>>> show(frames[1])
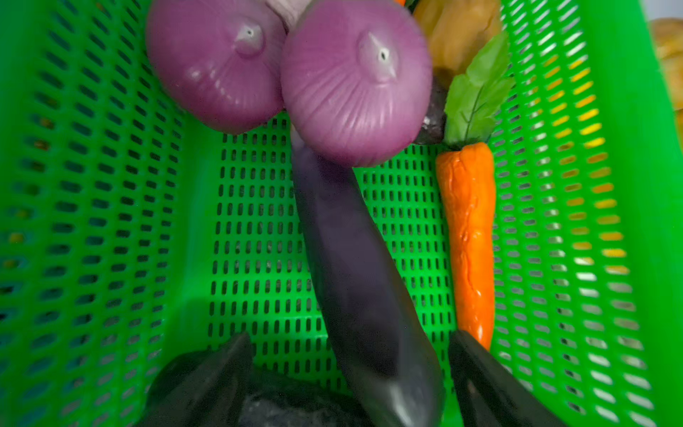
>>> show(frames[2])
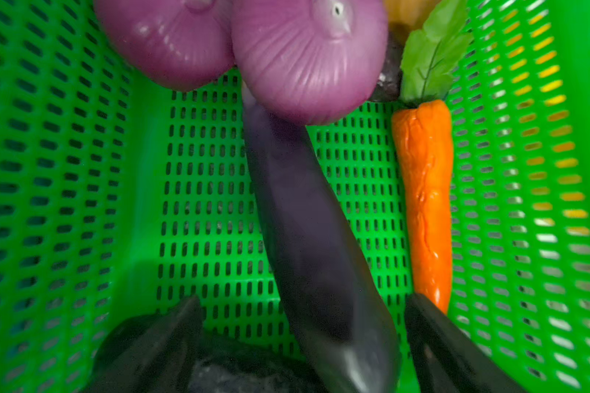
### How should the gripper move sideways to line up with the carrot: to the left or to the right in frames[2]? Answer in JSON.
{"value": "right"}

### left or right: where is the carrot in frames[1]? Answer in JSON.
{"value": "right"}

